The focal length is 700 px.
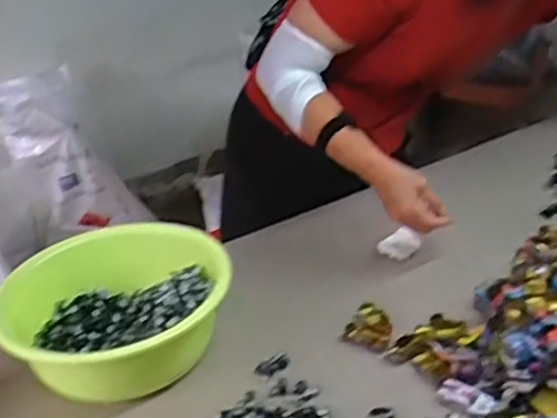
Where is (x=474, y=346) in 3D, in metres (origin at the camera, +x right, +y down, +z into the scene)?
(0.258, 0.182, 0.948)

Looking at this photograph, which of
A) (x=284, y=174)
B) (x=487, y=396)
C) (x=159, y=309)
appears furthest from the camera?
(x=284, y=174)

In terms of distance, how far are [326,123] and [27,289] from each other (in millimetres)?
543

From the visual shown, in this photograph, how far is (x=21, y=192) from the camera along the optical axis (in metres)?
2.338

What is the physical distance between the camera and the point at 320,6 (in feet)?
4.038

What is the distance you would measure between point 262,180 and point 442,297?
0.421 metres

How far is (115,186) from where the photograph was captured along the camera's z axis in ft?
7.998

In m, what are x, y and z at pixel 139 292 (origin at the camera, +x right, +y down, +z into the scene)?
(-0.220, 0.133, 1.098)

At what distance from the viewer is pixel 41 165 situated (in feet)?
7.424

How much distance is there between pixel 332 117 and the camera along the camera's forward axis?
3.811ft

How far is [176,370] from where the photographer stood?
907mm

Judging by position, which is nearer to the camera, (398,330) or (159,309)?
(159,309)

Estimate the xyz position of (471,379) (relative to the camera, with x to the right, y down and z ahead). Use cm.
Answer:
(24.2, 21.4, 89.8)

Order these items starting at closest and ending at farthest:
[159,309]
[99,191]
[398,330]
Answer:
1. [159,309]
2. [398,330]
3. [99,191]

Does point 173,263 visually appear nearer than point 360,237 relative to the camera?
Yes

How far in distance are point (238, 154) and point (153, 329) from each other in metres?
0.470

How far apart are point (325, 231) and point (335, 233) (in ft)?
0.074

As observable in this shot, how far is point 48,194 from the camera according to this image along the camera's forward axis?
7.740 feet

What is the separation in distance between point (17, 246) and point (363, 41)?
1686 millimetres

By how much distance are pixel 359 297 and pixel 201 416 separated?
45.1cm

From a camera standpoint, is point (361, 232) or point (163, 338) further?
point (361, 232)

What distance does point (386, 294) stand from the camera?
47.08 inches

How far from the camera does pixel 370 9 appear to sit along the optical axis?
114.7 centimetres
